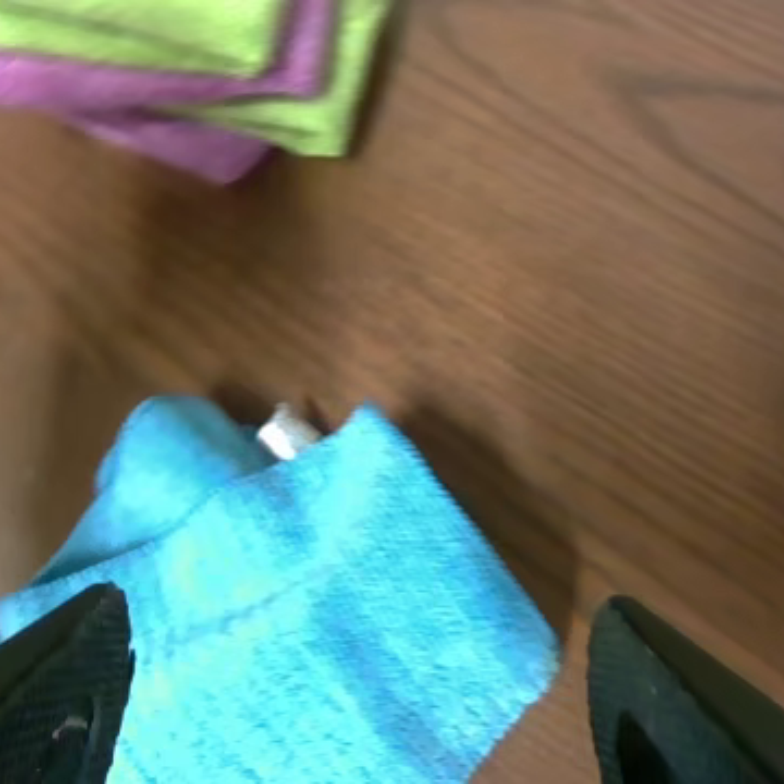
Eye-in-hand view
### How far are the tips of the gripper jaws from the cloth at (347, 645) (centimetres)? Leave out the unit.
12.5

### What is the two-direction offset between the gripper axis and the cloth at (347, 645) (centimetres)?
0.3 left, then 8.8 down

